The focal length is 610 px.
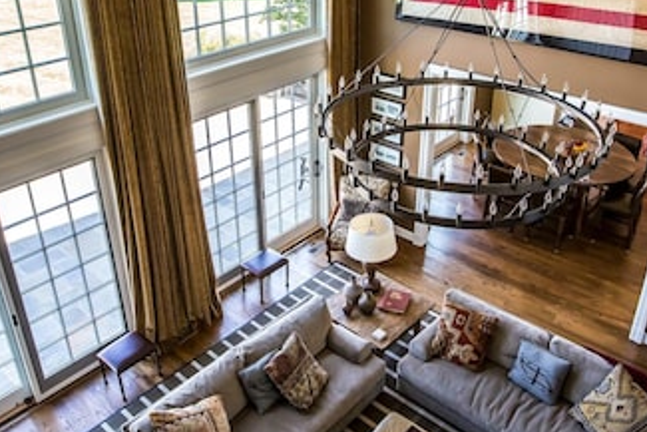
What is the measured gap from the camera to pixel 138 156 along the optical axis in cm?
502

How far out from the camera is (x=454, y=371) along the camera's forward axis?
5179 millimetres

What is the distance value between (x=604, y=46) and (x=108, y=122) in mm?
4171

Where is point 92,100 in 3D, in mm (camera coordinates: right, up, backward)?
(-1834, 928, -4752)

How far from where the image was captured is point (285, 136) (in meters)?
6.76

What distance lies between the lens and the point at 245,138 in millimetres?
6293

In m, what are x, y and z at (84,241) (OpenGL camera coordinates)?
(-2.04, -0.20, -5.25)

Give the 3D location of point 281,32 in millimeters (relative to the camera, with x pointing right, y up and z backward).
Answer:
(-443, 1953, -6247)

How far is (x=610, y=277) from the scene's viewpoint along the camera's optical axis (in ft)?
23.1

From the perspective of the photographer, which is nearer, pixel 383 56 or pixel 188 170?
pixel 188 170

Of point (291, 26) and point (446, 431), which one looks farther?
point (291, 26)

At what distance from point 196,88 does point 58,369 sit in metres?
2.77

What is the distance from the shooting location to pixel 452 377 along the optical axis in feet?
16.9

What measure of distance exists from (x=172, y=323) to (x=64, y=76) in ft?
8.21

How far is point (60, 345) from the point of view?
18.1 ft

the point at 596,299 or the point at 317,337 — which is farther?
the point at 596,299

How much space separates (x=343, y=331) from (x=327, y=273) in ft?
5.39

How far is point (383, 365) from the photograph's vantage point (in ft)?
17.4

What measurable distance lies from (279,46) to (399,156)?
81.7 inches

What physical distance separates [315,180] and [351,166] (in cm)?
465

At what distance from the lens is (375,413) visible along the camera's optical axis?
5303 mm
